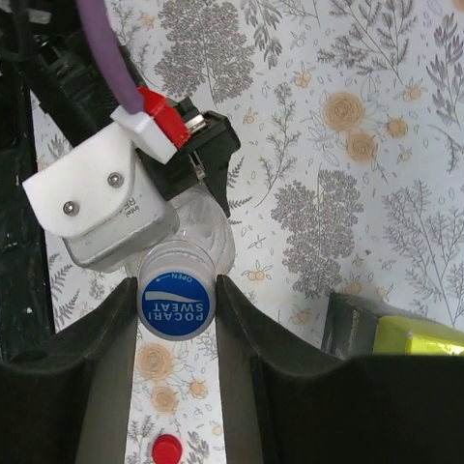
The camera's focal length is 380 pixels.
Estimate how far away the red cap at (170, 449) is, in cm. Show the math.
True size ~ 3.1 cm
Edge pixels: (153, 449), (182, 449)
Size in pixels = 182 - 153 = 29 px
Distance from the camera = focal length * true size / size in pixels = 380 * 3.1 / 29 = 40.6 cm
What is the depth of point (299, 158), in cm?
39.0
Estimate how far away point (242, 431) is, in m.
0.086
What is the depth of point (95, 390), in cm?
7.2
